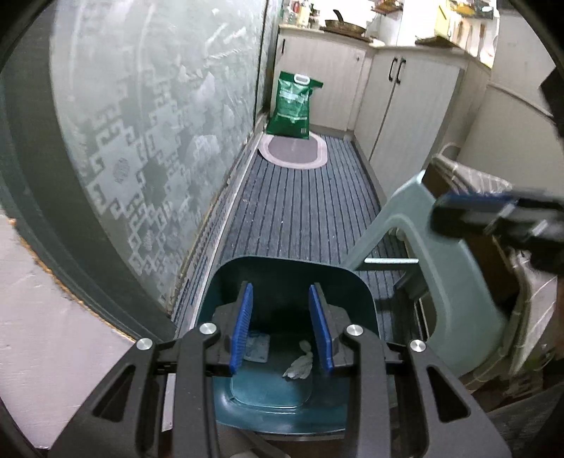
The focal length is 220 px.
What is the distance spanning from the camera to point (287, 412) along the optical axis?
1.151 feet

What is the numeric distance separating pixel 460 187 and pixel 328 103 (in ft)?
4.29

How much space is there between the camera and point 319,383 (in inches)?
15.06

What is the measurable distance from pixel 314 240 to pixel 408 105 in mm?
655

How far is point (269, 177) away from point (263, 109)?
665 mm

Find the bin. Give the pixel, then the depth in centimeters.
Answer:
[292,398], 37.5 centimeters

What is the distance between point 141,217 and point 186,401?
0.27 m

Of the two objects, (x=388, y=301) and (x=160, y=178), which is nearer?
(x=160, y=178)

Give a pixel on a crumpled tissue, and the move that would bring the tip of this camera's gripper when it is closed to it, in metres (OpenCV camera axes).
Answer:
[300, 364], offset (0.046, 0.263, 0.295)

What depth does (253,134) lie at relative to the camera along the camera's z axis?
0.97 meters

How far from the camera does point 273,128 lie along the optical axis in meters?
1.23

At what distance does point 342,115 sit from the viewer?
1252 mm

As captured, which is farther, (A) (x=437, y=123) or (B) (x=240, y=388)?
(A) (x=437, y=123)

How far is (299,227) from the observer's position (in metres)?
0.75

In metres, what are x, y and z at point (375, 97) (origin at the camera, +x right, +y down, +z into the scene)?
(0.525, -0.750, 0.939)

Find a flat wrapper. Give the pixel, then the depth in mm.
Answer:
[257,346], 445 mm

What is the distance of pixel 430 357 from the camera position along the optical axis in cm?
5.5

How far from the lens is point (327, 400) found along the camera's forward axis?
1.069 ft

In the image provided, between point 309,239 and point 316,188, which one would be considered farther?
point 316,188

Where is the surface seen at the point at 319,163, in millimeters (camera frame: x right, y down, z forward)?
(205, -362, 1073)
